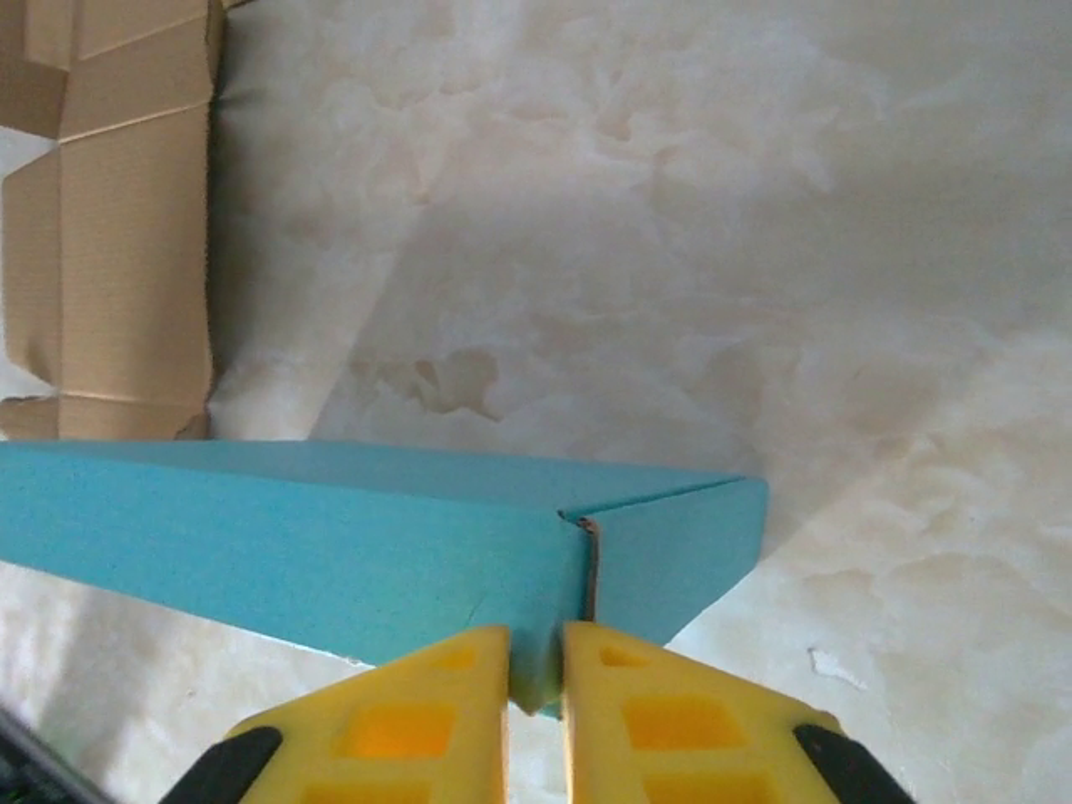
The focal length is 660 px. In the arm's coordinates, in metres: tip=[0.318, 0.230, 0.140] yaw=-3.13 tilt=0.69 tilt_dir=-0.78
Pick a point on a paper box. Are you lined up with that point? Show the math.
Paper box: pixel (334, 535)
Going straight down, the gripper lands at: (619, 608)
Gap right in the picture ~ -0.041 m
Gap up in the picture ~ 0.013 m
Picture right, in the arm's axes = (cos(yaw), sin(yaw)) = (cos(-3.13), sin(-3.13)) = (-1.000, -0.012)
Picture up, in the arm's axes = (-sin(yaw), cos(yaw)) = (0.012, -1.000)
Move = gap right * picture right + gap up * picture up = -0.041 * (-1.000, -0.012) + 0.013 * (0.012, -1.000) = (0.041, -0.013) m
Goal = tip + move = (0.318, 0.230) + (0.041, -0.013) = (0.359, 0.217) m
Distance to move = sqrt(0.041**2 + (-0.013)**2) = 0.043 m
Lined up (within 0.02 m)? 0.043 >= 0.02, so no
